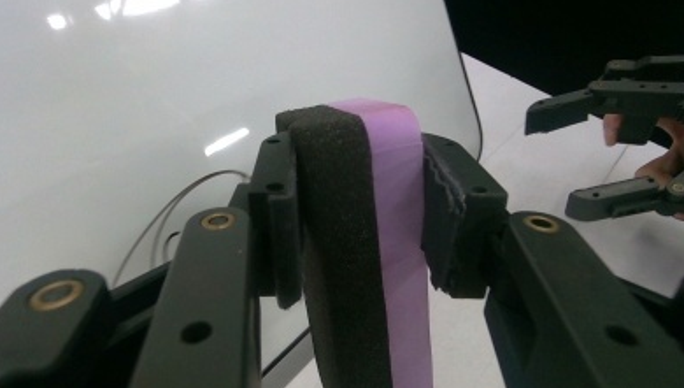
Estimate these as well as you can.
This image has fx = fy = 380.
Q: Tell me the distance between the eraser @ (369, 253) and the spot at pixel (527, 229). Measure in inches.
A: 1.6
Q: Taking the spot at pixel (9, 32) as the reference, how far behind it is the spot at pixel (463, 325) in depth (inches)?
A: 4.9
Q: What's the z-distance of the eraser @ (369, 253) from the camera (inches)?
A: 4.0
